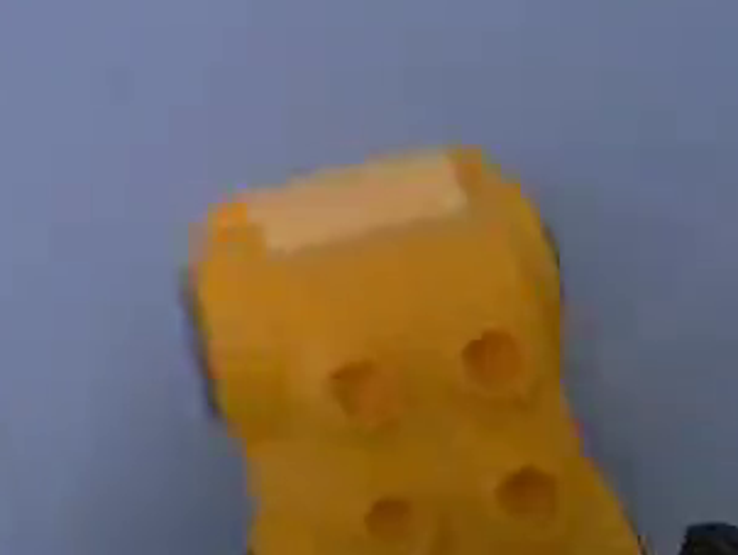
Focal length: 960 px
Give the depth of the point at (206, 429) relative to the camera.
Approx. 18.4 centimeters
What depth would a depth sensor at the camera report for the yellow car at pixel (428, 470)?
Approx. 13.0 centimeters
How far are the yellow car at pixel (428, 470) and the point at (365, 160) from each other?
Approx. 8.4 centimeters
